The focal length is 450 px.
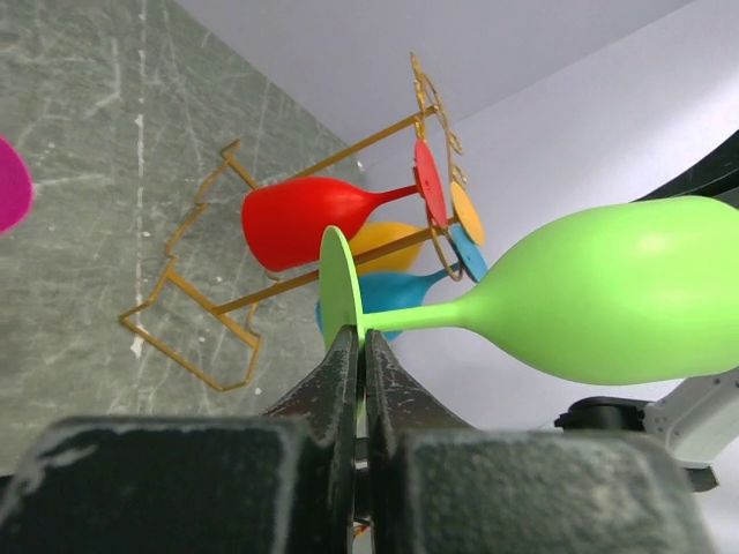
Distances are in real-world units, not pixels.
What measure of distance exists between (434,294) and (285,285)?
0.58 metres

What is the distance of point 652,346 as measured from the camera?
17.0 centimetres

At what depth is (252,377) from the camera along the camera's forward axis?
1.985 ft

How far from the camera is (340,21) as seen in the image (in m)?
0.82

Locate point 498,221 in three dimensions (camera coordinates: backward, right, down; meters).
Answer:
(-0.983, 0.282, -0.128)

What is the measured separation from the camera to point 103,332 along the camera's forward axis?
1.480 feet

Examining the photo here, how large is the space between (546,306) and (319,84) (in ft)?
2.96

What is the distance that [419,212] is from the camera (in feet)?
3.58

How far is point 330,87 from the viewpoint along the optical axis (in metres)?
0.96

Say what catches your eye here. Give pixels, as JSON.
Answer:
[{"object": "red glass", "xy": [301, 221]}]

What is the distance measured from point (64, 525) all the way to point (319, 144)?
1.04 m

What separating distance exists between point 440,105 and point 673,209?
45.9 centimetres

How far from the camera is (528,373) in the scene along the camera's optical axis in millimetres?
874

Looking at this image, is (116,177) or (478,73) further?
(478,73)

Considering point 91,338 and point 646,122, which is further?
point 646,122

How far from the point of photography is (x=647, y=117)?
34.49 inches

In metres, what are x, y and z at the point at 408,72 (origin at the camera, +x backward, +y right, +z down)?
(-0.942, 0.083, -0.435)
